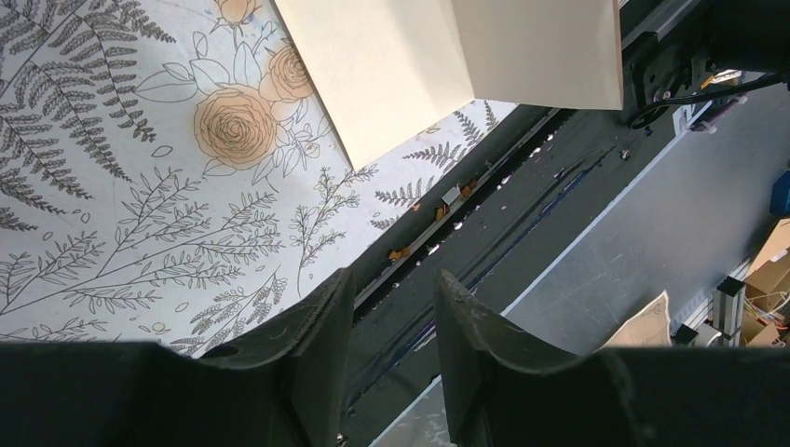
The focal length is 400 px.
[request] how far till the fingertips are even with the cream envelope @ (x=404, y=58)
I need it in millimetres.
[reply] Roughly 139 millimetres ahead of the tips.
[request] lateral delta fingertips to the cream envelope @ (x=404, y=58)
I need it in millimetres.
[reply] That's 6 millimetres right.
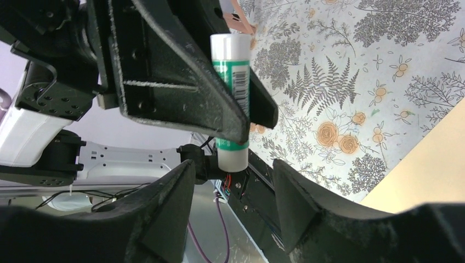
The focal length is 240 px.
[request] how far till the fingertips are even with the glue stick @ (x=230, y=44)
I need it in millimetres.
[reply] Roughly 22 millimetres ahead of the tips.
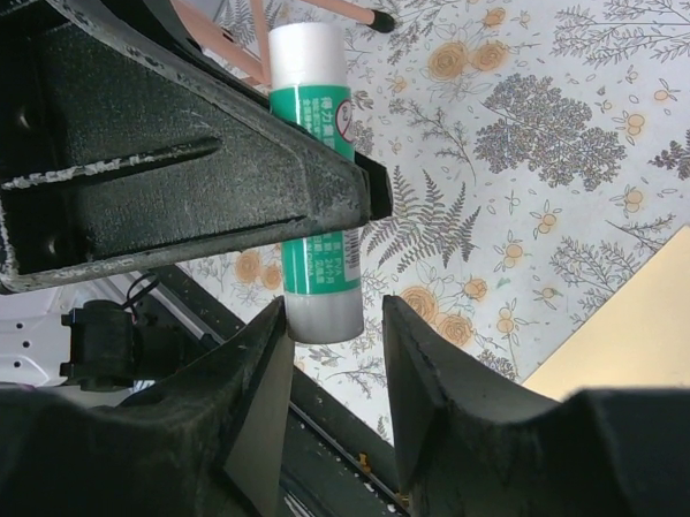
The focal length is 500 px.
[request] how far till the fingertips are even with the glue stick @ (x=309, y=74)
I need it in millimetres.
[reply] Roughly 18 millimetres ahead of the tips.
